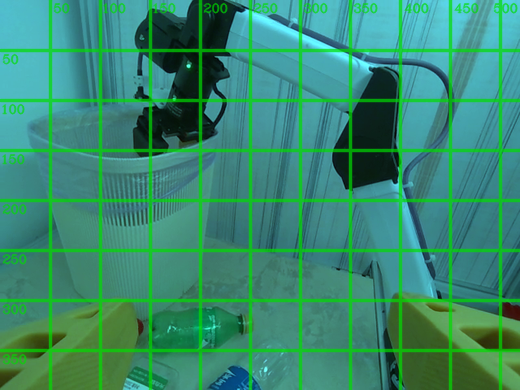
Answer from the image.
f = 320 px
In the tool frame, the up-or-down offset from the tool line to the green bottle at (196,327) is 12.5 inches down.
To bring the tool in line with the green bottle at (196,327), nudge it left.
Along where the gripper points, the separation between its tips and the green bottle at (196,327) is 10.5 inches.
